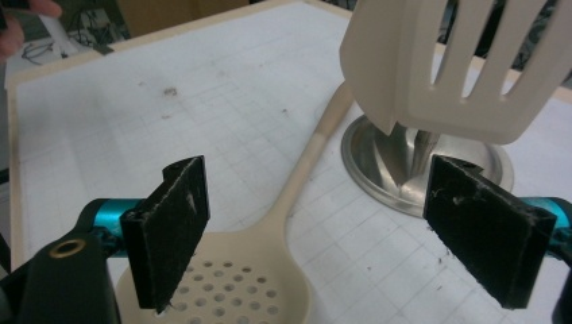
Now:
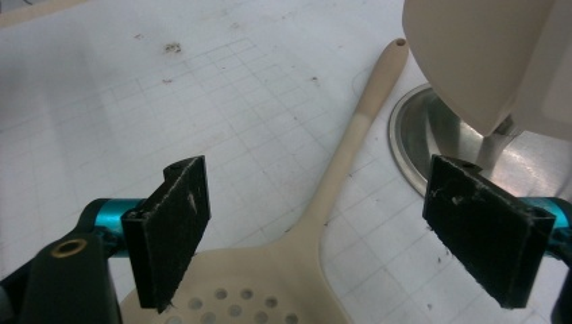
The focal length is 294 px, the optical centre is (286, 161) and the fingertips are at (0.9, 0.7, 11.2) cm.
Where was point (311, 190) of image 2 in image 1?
[280, 191]
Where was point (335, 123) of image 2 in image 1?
[300, 142]
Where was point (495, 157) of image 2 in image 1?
[425, 164]
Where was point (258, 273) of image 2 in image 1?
[236, 250]
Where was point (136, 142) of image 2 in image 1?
[140, 163]
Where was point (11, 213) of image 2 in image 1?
[37, 221]
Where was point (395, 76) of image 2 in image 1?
[347, 106]
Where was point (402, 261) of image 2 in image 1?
[349, 238]
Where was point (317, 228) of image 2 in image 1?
[282, 216]
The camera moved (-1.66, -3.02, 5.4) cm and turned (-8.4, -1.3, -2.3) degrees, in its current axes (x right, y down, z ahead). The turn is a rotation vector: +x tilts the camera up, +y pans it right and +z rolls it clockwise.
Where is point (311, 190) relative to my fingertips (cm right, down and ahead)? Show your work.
In image 1: (280, 191)
Lens distortion: small
Without the rotation = (280, 191) rotated by (8.4, 1.3, 2.3) degrees = (286, 148)
Disparity in y = 148 - 190 = -42 px
Pixels from centre = 148 - 161 = -13 px
Depth = (focal length × move down - pixels from centre × move ahead) / disparity = (294 × (-3.02) - (-13) × 5.4) / (-42) = (-887.88 - (-70.2)) / (-42) = -817.68 / (-42) = 19.5 cm
Right of the camera = (x - centre x) × depth / focal length = (311 - 286) × 19.5 / 294 = 1.7 cm
Down from the camera = (y - centre y) × depth / focal length = (190 - 161) × 19.5 / 294 = 1.9 cm
From the fingertips = (right, down, depth) - fingertips = (1.7, 1.9, 19.5) - (0.9, 0.7, 11.2) = (0.8, 1.2, 8.3) cm
Would closing now pinch that exact spot? no
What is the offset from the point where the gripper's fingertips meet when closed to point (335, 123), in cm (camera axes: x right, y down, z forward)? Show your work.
In image 1: (300, 142)
Lens distortion: small
Without the rotation = (300, 142) rotated by (8.4, 1.3, 2.3) degrees = (309, 99)
Disparity in x = 309 - 335 = -26 px
Pixels from centre = 309 - 286 = 23 px
Depth = (focal length × move right - pixels from centre × move ahead) / disparity = (294 × (-1.66) - 23 × 5.4) / (-26) = (-488.04 - 124.2) / (-26) = -612.24 / (-26) = 23.5 cm
Right of the camera = (x - centre x) × depth / focal length = (335 - 286) × 23.5 / 294 = 3.9 cm
Down from the camera = (y - centre y) × depth / focal length = (123 - 161) × 23.5 / 294 = -3.0 cm
From the fingertips = (right, down, depth) - fingertips = (3.9, -3.0, 23.5) - (0.9, 0.7, 11.2) = (3.0, -3.7, 12.3) cm
Would closing now pinch that exact spot? no
